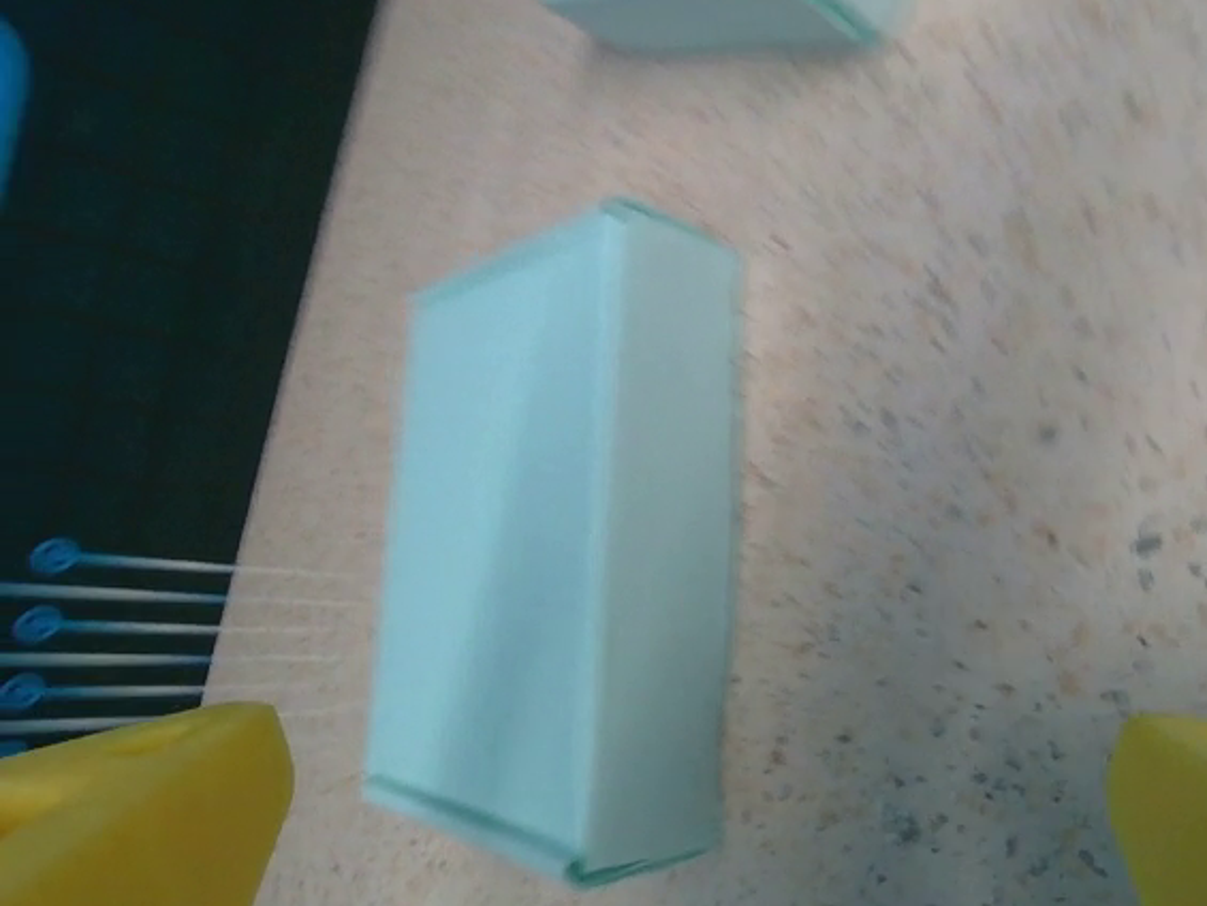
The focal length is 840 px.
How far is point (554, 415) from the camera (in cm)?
19.9
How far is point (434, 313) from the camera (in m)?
0.250
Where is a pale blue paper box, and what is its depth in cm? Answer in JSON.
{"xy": [552, 652], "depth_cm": 18.7}
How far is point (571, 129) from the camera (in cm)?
29.5
